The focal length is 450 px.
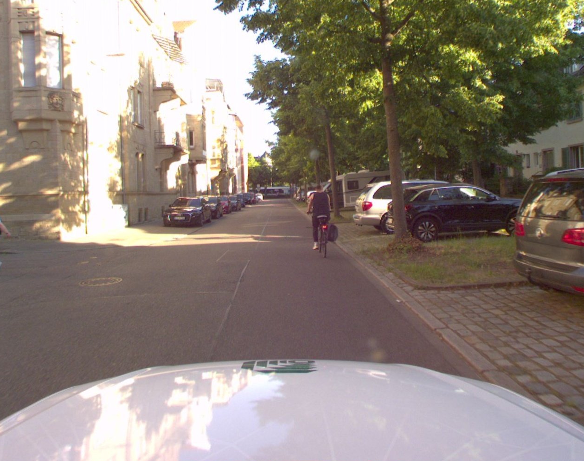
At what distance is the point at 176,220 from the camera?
852 inches

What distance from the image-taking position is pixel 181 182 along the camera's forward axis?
35359mm

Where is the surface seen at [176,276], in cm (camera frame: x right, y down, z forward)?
(-210, 81, 813)

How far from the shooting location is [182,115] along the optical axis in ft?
116

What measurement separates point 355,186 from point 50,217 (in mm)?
20630

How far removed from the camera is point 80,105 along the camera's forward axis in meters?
16.5

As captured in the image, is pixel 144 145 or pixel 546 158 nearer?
pixel 144 145

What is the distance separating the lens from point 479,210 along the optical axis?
12489mm

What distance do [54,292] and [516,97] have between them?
17.5 metres

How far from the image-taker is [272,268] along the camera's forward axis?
8643 millimetres

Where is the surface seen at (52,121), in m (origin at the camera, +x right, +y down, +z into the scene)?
(-8.52, -3.84, 15.36)

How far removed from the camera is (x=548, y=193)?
18.5ft

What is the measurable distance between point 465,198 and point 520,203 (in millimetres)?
6628

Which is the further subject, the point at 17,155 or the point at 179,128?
the point at 179,128

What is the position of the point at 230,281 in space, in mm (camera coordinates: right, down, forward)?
(-1028, 821, 7485)

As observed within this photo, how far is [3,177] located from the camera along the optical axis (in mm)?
15518

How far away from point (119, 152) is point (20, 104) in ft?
22.5

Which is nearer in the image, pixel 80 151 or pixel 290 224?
pixel 80 151

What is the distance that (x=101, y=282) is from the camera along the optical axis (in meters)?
8.20

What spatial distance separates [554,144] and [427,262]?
2278 centimetres

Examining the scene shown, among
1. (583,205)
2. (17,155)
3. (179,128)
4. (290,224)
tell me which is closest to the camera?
(583,205)

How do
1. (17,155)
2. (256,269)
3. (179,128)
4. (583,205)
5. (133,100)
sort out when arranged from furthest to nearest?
(179,128) → (133,100) → (17,155) → (256,269) → (583,205)

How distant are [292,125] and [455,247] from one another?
49.0 ft
